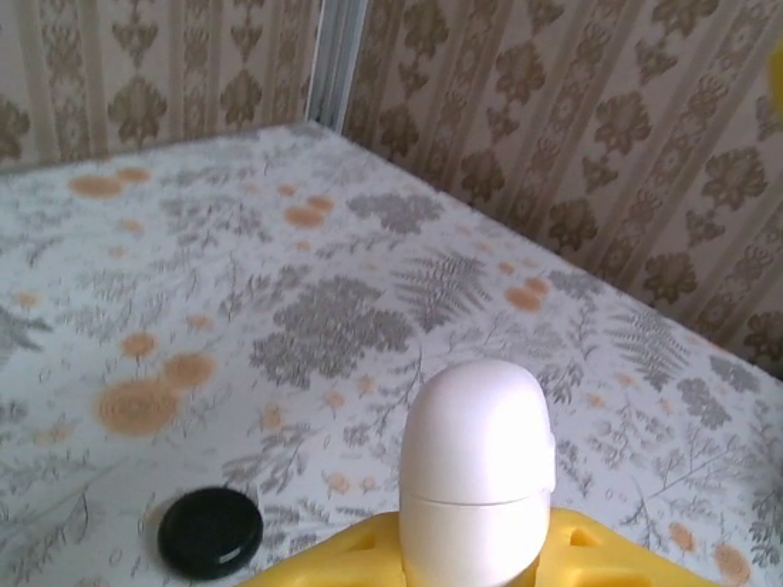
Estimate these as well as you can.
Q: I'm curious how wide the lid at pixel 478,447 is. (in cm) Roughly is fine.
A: My estimate is 2 centimeters.
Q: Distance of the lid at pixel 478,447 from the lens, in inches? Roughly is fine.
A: Approximately 3 inches.
